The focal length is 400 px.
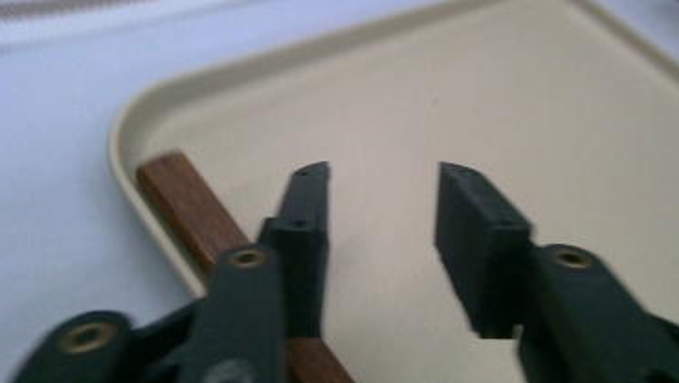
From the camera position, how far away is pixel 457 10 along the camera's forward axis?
25.4 centimetres

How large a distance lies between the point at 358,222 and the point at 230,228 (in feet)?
0.161

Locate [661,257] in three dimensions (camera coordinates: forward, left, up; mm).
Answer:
(194, -160, -33)

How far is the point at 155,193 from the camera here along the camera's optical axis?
118 millimetres

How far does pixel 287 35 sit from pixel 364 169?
0.087 m

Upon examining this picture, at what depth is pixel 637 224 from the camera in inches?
7.95

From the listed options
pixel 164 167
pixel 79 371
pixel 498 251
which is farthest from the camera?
pixel 164 167

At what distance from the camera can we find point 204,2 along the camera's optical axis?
0.194m

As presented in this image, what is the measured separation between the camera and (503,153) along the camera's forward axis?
0.198m

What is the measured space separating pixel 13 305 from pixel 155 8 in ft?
0.453

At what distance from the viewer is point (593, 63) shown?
0.286 meters

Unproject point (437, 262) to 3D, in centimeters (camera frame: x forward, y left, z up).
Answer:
(14.9, -3.7, -2.7)

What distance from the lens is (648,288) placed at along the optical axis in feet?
0.591

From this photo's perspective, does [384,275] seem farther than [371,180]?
No

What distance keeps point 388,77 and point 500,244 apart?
0.466ft

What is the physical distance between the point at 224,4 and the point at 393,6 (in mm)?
107

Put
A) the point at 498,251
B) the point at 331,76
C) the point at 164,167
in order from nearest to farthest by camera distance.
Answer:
the point at 498,251
the point at 164,167
the point at 331,76

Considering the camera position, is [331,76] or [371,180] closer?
[371,180]

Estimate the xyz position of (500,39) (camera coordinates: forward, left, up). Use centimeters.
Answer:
(26.0, -10.6, 10.0)

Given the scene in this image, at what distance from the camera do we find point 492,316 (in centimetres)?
7.8

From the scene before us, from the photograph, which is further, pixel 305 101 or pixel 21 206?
pixel 305 101

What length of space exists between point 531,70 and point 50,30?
0.835 ft

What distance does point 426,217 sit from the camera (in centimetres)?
15.9
